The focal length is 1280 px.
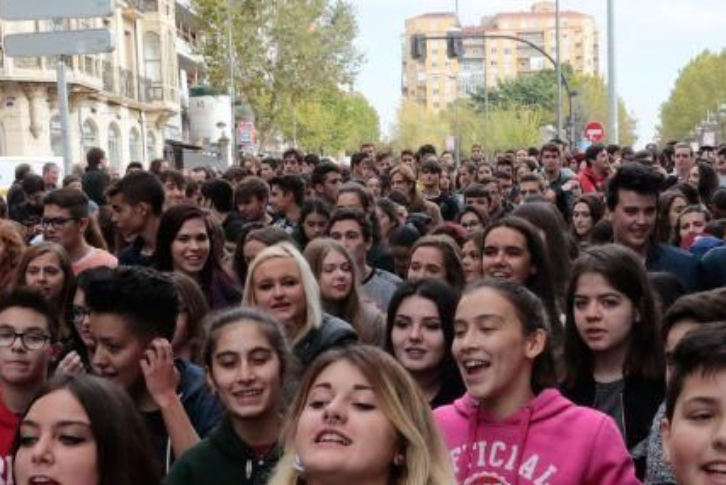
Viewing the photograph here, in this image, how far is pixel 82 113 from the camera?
44854 millimetres

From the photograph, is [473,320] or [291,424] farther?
[473,320]

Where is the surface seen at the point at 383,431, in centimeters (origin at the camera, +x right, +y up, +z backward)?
(5, -44, -298)

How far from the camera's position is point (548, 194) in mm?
13322

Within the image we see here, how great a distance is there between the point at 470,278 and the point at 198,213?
5.40 ft

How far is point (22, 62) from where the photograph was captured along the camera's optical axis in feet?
124

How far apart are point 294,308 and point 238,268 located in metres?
2.59

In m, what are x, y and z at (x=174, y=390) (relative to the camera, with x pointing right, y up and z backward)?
(-0.68, -0.53, -4.60)

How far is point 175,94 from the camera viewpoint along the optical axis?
60190 millimetres

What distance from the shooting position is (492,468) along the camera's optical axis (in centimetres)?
367

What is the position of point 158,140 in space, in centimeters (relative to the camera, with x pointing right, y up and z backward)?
(-908, 451, -5801)

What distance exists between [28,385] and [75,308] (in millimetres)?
427

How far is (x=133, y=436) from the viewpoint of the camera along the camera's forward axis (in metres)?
3.22

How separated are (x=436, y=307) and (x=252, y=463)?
53.5 inches

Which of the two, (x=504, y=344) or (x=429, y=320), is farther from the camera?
(x=429, y=320)

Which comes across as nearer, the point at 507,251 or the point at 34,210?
the point at 507,251

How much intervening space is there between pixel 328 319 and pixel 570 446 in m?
2.28

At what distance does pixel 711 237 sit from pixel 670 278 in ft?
8.73

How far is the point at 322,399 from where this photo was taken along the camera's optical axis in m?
3.02

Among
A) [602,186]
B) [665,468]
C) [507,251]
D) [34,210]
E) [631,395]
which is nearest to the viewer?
[665,468]

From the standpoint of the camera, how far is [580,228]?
10277mm

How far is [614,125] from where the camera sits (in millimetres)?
27702

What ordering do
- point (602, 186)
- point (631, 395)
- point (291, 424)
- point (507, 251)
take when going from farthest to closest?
point (602, 186) → point (507, 251) → point (631, 395) → point (291, 424)
